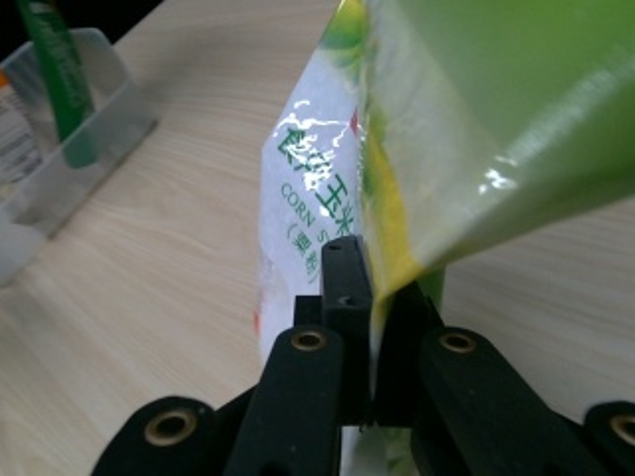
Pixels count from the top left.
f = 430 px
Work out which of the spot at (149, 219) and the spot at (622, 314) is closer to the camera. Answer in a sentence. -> Out of the spot at (149, 219) and the spot at (622, 314), closest to the camera is the spot at (622, 314).
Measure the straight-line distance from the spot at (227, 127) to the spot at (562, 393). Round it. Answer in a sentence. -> The distance from the spot at (227, 127) to the spot at (562, 393) is 31 centimetres.
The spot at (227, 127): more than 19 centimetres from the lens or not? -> Yes
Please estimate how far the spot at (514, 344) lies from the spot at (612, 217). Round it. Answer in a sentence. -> The distance of the spot at (514, 344) from the spot at (612, 217) is about 8 centimetres.
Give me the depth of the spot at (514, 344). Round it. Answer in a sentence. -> The spot at (514, 344) has a depth from the camera of 19 centimetres.
